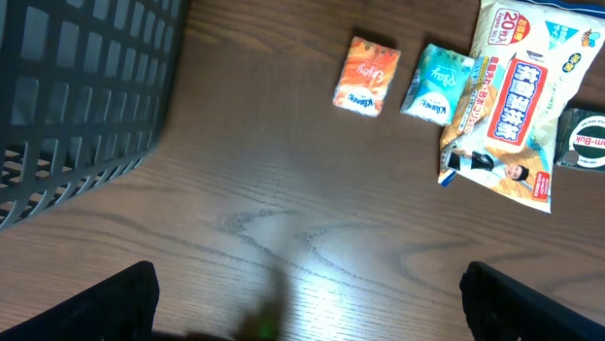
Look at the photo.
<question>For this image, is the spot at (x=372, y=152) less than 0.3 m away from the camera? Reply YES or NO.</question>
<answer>NO</answer>
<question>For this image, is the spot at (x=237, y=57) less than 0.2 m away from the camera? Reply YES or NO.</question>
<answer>NO</answer>
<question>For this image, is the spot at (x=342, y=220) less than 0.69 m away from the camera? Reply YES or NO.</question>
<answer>YES</answer>
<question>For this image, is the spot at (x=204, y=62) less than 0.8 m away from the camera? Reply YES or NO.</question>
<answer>YES</answer>
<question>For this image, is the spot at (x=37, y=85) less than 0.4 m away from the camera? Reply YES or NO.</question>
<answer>YES</answer>
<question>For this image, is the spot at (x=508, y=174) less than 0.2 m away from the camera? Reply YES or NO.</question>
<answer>NO</answer>
